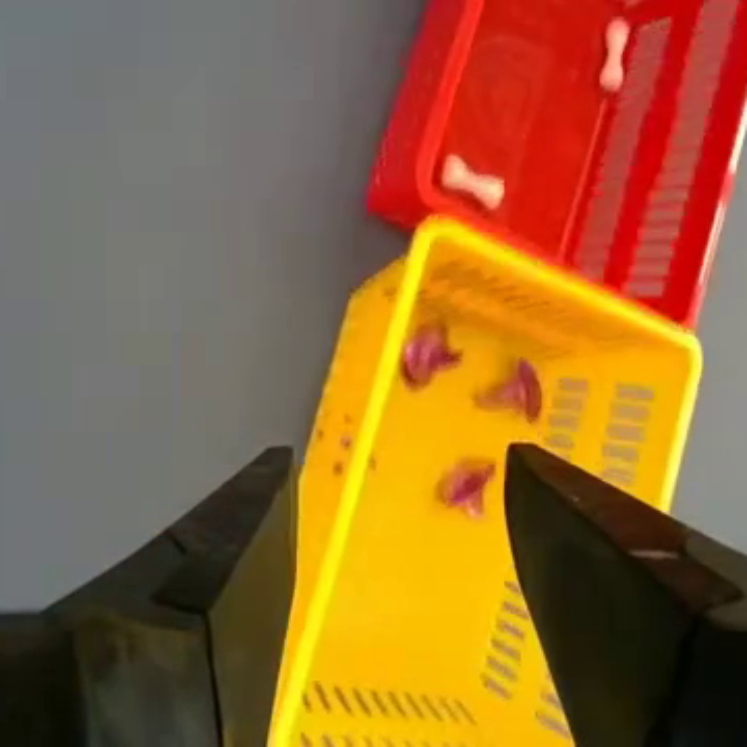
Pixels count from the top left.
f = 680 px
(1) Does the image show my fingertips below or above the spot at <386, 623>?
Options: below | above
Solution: above
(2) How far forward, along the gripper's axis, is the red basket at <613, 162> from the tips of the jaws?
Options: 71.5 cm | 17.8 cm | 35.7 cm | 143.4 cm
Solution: 17.8 cm
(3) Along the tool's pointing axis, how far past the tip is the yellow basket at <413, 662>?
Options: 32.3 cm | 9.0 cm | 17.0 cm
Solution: 9.0 cm
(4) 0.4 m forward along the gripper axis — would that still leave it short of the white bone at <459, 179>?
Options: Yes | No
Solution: No
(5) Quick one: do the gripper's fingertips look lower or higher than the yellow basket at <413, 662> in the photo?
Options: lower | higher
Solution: higher
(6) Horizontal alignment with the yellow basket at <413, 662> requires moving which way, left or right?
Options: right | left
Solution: right
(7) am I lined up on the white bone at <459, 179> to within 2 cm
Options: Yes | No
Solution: No
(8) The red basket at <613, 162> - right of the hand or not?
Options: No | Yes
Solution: Yes
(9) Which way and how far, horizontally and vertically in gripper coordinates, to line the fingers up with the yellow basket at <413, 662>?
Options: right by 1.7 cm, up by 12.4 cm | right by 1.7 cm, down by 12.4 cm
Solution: right by 1.7 cm, down by 12.4 cm
